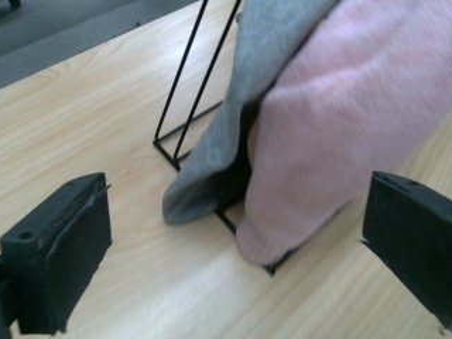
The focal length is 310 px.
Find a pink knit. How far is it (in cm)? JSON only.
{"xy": [375, 81], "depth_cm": 10.9}
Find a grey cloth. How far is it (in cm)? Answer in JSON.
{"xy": [277, 23], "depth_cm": 13.7}
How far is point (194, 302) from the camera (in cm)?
21.7
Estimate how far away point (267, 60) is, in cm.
13.9
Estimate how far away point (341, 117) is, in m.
0.118
